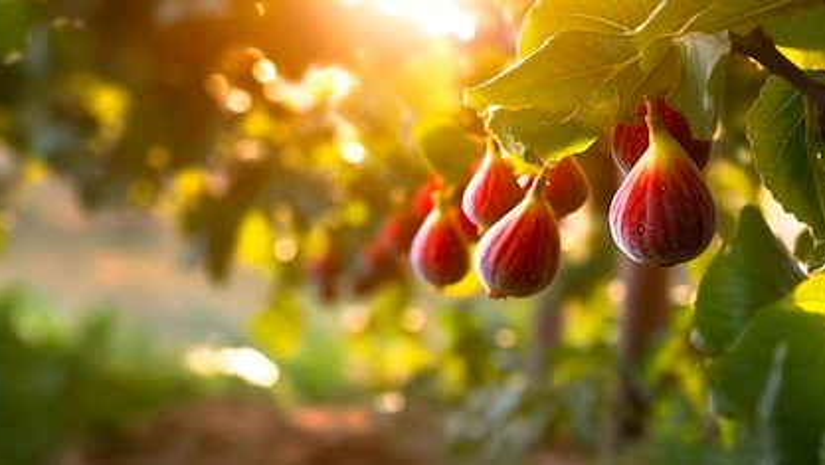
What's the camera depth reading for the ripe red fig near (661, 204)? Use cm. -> I'd say 101.8 centimeters.
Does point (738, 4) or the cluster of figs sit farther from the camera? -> It's the cluster of figs.
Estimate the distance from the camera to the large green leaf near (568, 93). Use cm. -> Approximately 100.3 centimeters.
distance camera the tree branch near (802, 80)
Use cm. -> Close to 97.8 centimeters.
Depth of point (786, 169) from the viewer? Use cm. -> Depth: 110.2 centimeters.
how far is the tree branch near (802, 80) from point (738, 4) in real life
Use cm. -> My estimate is 4.3 centimeters.
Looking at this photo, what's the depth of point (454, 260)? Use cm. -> 127.4 centimeters from the camera.
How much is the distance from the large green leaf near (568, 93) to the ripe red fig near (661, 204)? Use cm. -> Somewhere around 6.5 centimeters.
